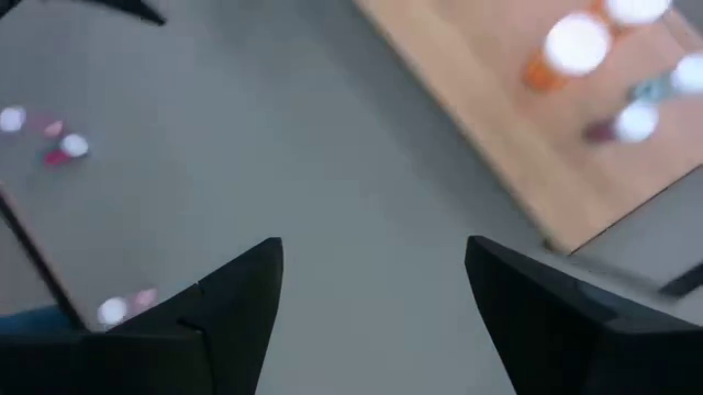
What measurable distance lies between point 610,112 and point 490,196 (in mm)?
131

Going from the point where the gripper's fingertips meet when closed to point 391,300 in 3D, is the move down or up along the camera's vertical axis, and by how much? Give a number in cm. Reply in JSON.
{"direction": "down", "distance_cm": 9.7}

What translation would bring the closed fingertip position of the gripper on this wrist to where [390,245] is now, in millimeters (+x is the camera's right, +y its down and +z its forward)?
(39, 34, 294)

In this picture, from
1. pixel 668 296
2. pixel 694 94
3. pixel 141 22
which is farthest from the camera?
pixel 141 22

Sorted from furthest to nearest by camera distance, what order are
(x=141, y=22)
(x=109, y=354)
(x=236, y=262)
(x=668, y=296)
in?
(x=141, y=22) > (x=668, y=296) > (x=236, y=262) > (x=109, y=354)

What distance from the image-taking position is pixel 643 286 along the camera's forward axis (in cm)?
36.0

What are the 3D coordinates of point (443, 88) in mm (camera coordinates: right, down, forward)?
(94, -108, 348)

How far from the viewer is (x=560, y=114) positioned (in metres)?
0.33

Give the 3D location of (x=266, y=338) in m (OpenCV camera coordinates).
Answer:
(-0.020, 0.035, 0.089)

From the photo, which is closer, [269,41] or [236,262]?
[236,262]

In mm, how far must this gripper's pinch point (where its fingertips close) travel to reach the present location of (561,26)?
265

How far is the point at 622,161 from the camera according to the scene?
0.32 metres

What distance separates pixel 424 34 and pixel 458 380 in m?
0.37

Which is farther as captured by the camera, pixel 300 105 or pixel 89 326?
pixel 89 326

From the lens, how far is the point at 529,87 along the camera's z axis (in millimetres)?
334

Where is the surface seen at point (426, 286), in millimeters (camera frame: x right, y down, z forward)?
(89, 99, 397)

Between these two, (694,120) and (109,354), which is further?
(694,120)

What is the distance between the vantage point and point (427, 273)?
39.7 cm

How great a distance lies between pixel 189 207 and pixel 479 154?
1.153 feet

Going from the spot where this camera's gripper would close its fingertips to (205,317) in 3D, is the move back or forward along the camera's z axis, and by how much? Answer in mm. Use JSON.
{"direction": "back", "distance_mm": 49}

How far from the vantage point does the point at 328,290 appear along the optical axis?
416 mm

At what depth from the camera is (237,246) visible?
434mm

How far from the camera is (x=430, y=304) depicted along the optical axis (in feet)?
1.30

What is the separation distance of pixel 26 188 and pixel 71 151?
10.1cm

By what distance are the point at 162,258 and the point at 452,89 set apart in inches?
15.69

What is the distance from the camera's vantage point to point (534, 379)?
7.8 centimetres

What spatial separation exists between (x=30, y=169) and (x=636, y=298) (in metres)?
0.75
